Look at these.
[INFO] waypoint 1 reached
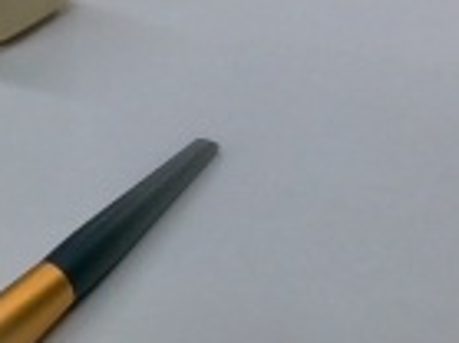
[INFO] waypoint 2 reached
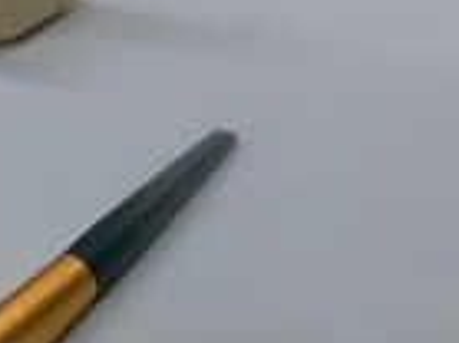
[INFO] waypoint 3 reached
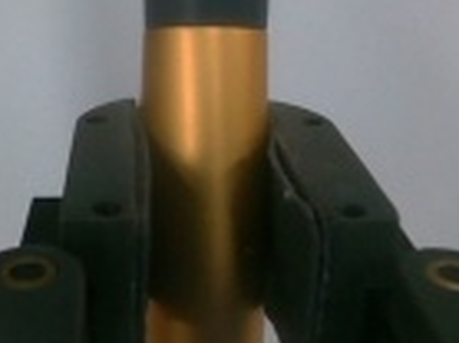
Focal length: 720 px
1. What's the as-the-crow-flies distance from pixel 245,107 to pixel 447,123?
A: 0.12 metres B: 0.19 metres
A: 0.12 metres
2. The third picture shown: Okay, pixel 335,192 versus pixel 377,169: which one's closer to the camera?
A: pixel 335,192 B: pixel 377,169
A: pixel 335,192
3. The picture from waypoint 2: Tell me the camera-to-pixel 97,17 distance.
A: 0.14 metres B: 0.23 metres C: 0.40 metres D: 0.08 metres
C: 0.40 metres
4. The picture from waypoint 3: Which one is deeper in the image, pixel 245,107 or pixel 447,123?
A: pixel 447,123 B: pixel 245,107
A: pixel 447,123
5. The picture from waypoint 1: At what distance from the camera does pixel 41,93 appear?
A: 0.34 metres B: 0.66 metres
A: 0.34 metres
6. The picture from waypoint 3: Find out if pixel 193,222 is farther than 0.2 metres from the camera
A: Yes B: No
B: No
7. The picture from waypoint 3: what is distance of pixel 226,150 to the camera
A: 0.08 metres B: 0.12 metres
A: 0.08 metres
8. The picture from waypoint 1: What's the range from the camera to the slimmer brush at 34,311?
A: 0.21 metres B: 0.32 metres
A: 0.21 metres
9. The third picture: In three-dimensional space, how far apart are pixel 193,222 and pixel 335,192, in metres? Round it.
0.02 metres.
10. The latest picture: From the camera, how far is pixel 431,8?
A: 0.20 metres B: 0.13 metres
A: 0.20 metres
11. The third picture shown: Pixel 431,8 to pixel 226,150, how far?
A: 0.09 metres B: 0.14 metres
B: 0.14 metres
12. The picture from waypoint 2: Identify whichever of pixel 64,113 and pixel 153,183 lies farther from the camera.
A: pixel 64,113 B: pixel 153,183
A: pixel 64,113
